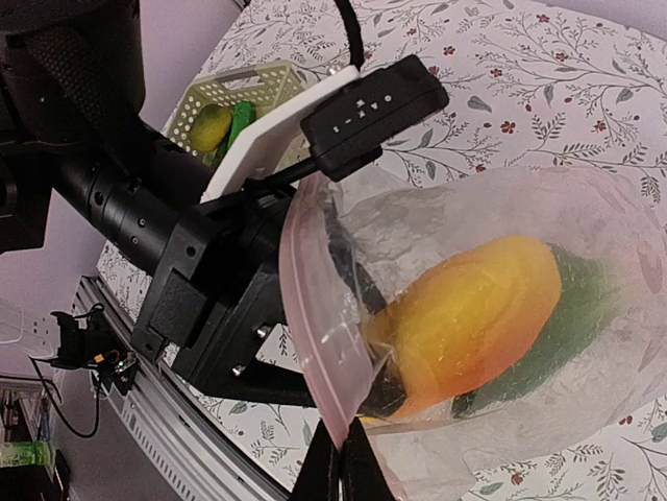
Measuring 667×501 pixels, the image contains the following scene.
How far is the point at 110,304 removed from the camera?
57.5 cm

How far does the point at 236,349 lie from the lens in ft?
0.378

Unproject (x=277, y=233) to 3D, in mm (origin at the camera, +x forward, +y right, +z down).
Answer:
(124, -20, -6)

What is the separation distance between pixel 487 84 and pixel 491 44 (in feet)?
0.231

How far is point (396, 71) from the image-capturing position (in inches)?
4.20

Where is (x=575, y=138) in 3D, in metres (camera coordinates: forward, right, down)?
(0.303, 0.253, -0.116)

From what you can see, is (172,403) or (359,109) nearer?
(359,109)

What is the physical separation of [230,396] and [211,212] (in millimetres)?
69

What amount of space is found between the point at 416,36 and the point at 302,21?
0.231 m

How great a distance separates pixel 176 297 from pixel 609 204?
371 millimetres

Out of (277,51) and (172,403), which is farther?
(277,51)

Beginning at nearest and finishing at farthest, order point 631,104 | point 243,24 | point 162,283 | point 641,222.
1. point 162,283
2. point 641,222
3. point 631,104
4. point 243,24

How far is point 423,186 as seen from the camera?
1.202ft

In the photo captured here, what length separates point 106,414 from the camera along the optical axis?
510 millimetres

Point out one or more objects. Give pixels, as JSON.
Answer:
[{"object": "zip-top bag", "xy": [489, 223]}, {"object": "zipper", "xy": [306, 344]}]

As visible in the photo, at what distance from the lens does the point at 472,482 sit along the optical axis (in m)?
0.266

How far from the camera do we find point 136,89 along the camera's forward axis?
11.2 cm

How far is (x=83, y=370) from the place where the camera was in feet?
1.881
